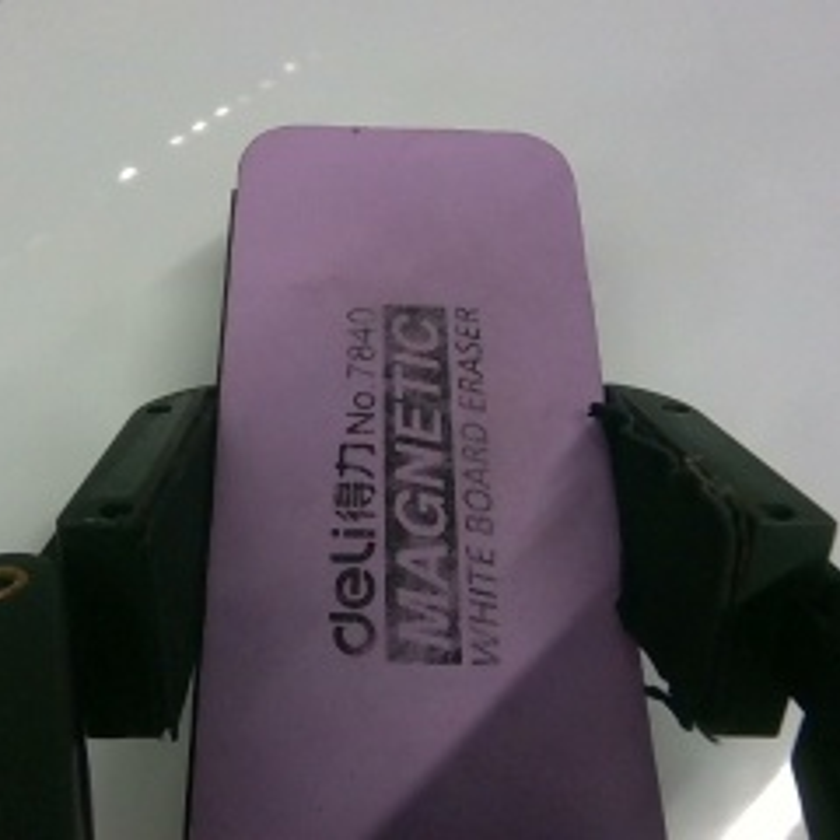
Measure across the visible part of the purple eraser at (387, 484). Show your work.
Real span ≈ 4.4 cm
Edges: (218, 484), (610, 484)
Span in the image = 610 - 218 = 392 px
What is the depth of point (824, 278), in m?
0.138
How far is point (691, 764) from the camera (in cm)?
10.0
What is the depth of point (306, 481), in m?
0.085
